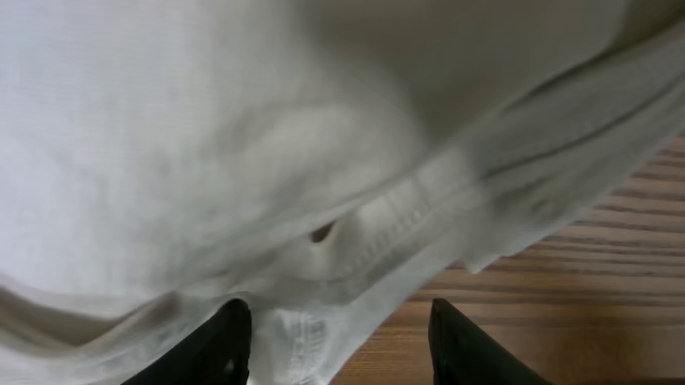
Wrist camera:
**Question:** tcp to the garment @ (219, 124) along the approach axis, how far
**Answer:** Approx. 3.9 centimeters.

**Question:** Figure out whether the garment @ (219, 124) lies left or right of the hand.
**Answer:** Left.

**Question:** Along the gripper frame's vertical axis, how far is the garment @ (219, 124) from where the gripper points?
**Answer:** Up: 4.3 centimeters.

